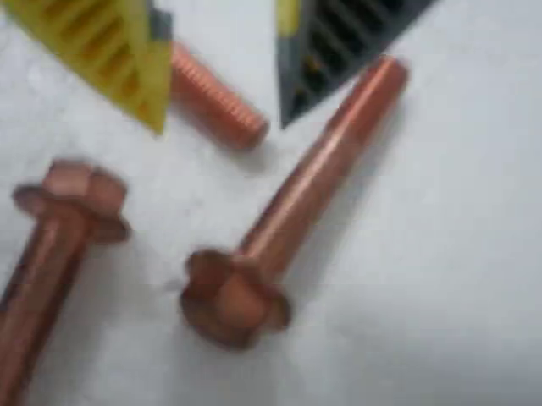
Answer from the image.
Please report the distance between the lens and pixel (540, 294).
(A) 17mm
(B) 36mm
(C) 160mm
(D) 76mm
C
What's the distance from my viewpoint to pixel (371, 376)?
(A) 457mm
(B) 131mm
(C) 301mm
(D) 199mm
D
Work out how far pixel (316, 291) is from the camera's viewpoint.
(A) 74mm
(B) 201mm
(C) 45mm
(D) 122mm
B
